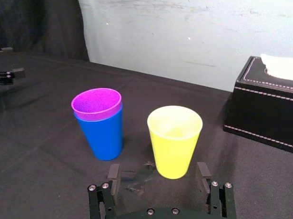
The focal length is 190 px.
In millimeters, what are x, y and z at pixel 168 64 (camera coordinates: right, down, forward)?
(89, -189, 787)

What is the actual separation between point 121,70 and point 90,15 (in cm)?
49.9

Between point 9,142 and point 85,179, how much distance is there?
0.562 feet

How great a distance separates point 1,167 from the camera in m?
0.28

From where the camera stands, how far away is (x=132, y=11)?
29.79 inches

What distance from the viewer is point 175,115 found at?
248mm

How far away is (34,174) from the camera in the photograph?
262 mm

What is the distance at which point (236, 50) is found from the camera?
24.35 inches

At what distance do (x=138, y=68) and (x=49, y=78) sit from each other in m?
0.43

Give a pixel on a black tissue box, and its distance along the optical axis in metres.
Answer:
(268, 106), 0.263 metres

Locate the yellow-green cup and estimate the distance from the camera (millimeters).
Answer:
(174, 140), 196 millimeters

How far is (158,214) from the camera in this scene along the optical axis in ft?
0.37

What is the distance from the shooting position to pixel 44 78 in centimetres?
54.0

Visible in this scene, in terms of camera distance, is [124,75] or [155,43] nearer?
[124,75]

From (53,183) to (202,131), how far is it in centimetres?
24.3

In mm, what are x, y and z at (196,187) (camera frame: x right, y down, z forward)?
(64, 99, 237)

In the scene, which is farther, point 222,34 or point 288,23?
point 222,34

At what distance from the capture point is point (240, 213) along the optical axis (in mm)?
208

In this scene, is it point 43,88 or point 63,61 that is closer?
point 43,88
